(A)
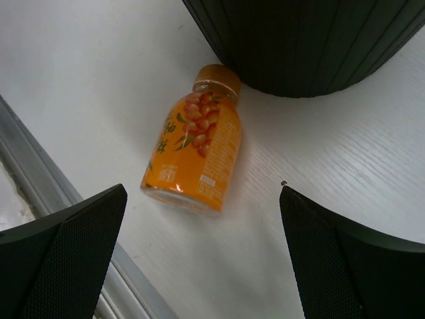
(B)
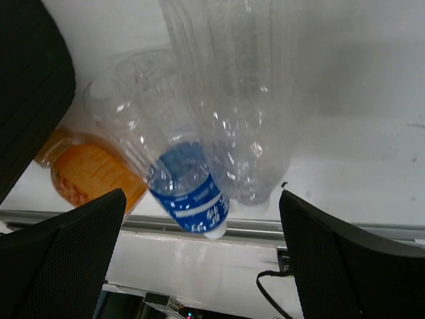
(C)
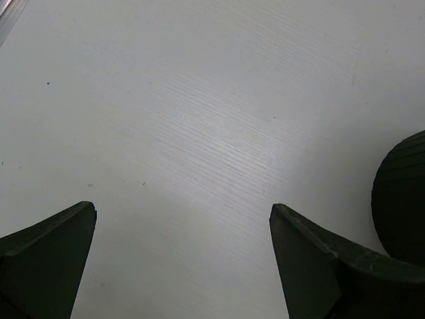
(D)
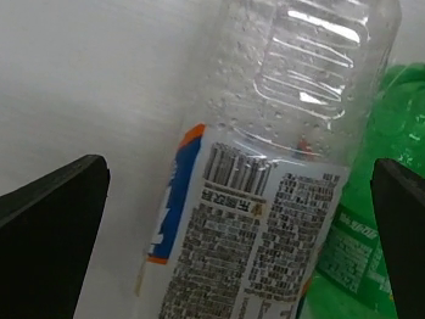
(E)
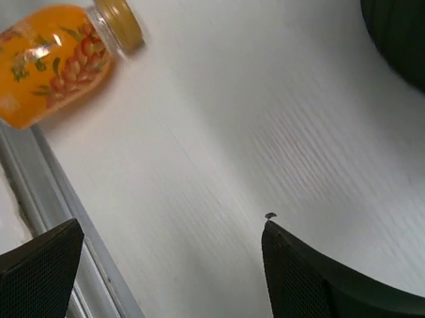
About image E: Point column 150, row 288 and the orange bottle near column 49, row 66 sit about 16.7 centimetres from each other.
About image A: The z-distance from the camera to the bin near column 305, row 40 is 13.8 centimetres.
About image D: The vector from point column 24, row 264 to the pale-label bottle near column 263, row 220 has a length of 8.0 centimetres.
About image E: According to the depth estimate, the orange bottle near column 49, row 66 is 23.6 centimetres from the camera.
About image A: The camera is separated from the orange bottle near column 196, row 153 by 17.5 centimetres.
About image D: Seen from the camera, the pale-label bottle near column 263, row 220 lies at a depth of 16.3 centimetres.
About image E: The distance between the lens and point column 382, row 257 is 21.9 centimetres.
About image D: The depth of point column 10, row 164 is 21.7 centimetres.
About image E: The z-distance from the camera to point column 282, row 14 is 25.7 centimetres.
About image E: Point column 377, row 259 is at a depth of 21.9 centimetres.
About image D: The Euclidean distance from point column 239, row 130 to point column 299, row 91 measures 2.7 centimetres.
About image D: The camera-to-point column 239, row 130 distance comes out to 16.0 centimetres.
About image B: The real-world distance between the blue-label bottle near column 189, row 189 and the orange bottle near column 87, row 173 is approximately 11.1 centimetres.
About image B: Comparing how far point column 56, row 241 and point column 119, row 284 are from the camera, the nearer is point column 56, row 241.
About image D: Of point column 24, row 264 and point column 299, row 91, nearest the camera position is point column 24, row 264.
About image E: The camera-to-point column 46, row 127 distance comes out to 30.3 centimetres.
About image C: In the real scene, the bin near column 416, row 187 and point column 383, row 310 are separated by 29.7 centimetres, point to point.
